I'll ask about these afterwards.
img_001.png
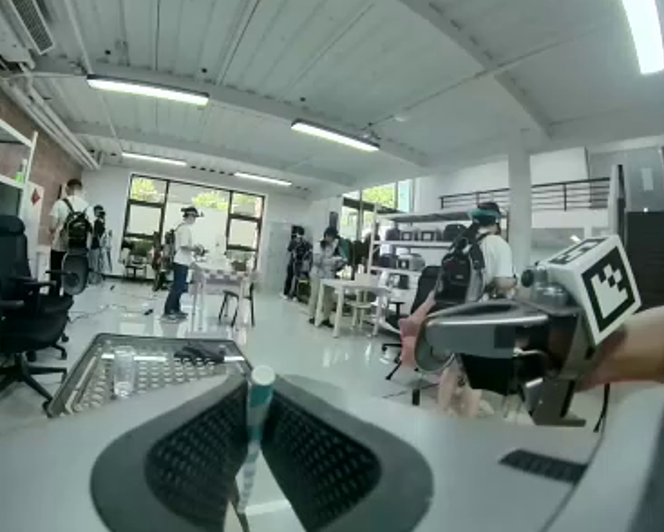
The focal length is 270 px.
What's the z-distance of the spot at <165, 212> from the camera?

about 4.50 meters

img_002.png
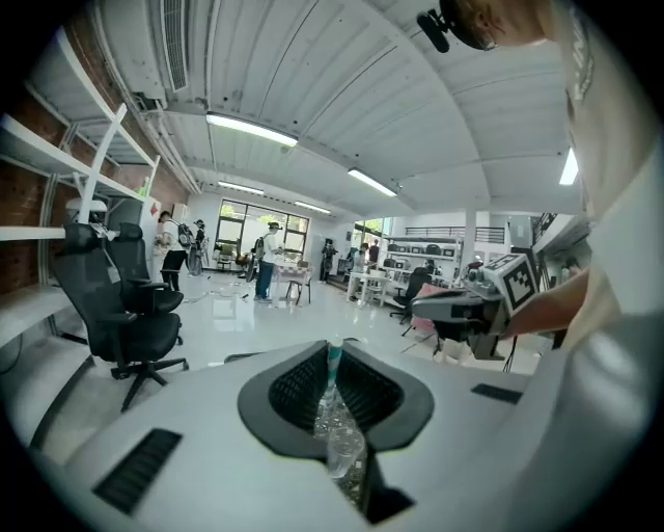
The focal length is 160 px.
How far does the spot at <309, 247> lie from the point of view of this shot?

about 5.05 meters

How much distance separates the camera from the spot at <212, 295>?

about 2.61 meters

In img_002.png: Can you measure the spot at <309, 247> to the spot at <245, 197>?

about 2.86 meters

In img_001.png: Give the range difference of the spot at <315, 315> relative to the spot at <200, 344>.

about 3.35 meters

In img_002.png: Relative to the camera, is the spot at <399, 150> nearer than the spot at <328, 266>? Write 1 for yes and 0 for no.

1

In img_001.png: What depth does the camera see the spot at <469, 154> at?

about 3.85 meters

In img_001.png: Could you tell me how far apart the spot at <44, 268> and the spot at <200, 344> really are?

about 3.16 meters

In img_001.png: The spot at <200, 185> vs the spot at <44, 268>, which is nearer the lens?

the spot at <44, 268>

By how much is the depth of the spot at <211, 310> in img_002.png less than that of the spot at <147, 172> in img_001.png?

2.30 meters

